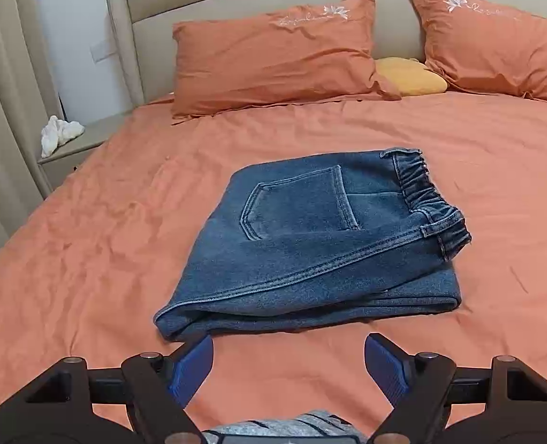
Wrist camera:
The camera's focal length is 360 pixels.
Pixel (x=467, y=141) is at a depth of twenty-five inches.
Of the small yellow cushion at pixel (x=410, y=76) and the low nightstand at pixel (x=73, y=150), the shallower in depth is the small yellow cushion.
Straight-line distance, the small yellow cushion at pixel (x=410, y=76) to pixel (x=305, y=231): thirty-one inches.
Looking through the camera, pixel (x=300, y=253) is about fourteen inches away.
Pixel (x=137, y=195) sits twenty-seven inches from the camera.
